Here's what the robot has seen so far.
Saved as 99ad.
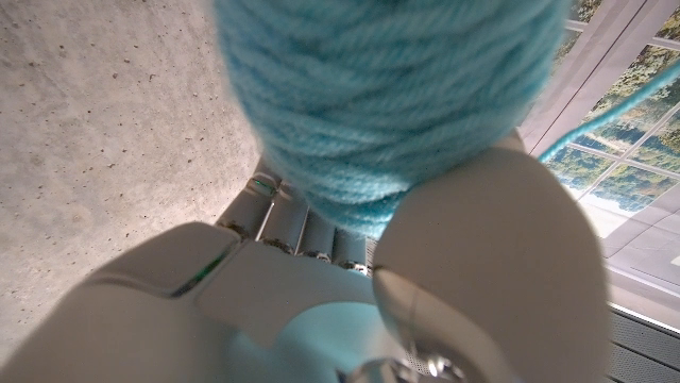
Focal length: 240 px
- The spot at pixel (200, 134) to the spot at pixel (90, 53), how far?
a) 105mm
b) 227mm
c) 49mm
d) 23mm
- b) 227mm
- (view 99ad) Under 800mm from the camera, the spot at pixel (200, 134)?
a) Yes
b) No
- a) Yes
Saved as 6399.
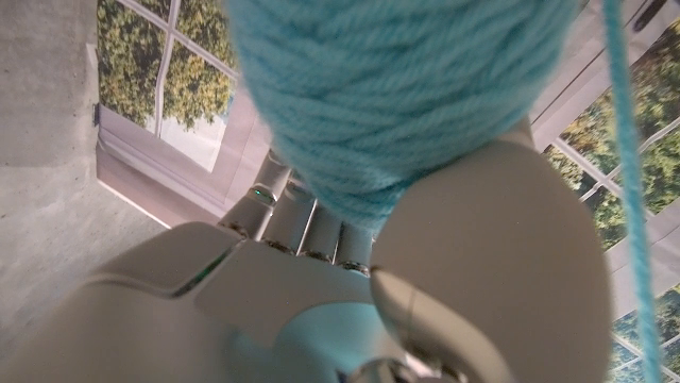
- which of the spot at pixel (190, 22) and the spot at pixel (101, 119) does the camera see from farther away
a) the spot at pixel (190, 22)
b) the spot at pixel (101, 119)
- b) the spot at pixel (101, 119)
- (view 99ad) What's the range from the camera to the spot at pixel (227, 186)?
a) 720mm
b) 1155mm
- a) 720mm
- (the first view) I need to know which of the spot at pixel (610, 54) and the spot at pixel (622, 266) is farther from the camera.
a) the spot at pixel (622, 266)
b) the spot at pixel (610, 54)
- a) the spot at pixel (622, 266)
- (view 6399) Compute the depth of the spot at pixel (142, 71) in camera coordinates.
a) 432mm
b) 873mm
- a) 432mm
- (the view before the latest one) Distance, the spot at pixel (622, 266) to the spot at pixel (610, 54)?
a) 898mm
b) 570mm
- b) 570mm
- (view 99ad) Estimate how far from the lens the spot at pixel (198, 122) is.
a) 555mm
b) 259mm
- a) 555mm
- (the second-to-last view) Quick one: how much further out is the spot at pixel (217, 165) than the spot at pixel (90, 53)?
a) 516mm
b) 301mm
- b) 301mm
